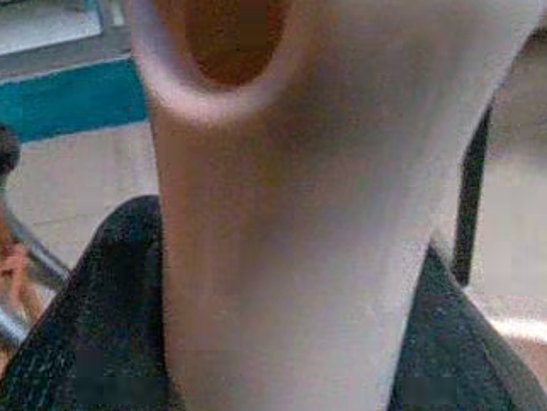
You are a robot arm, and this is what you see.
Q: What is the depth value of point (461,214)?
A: approx. 978 mm
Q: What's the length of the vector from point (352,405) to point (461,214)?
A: approx. 950 mm
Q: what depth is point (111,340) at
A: approx. 62 mm
